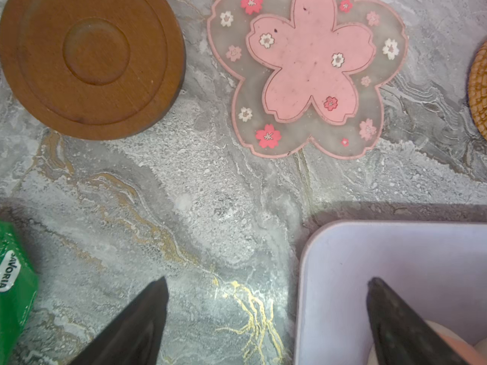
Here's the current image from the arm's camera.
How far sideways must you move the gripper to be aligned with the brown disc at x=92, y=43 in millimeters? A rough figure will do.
114 millimeters to the left.

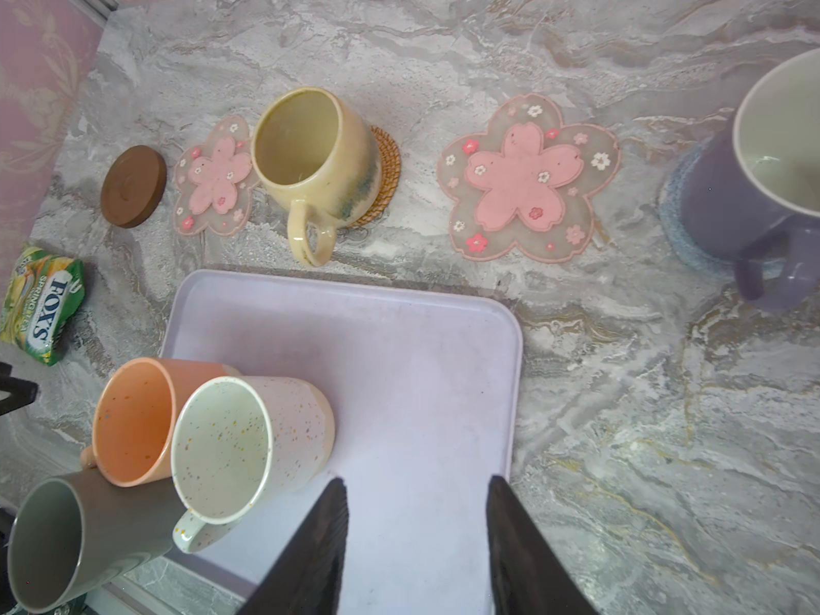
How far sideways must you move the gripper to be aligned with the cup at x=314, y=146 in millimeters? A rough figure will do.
93 millimeters to the left.

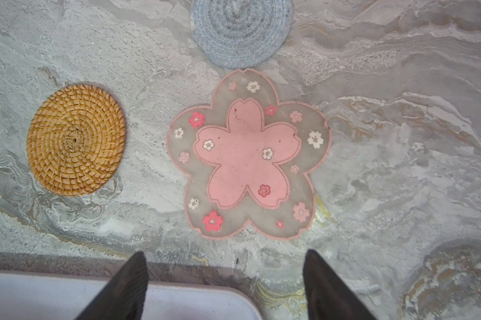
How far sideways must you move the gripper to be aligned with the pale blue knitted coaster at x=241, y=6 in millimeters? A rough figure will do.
18 millimeters to the right.

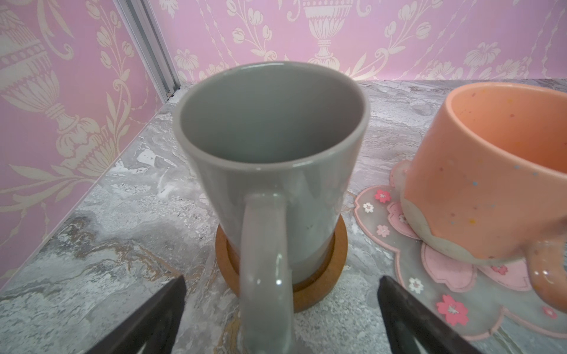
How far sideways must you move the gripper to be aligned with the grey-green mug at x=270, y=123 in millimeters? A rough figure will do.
7 millimeters to the left.

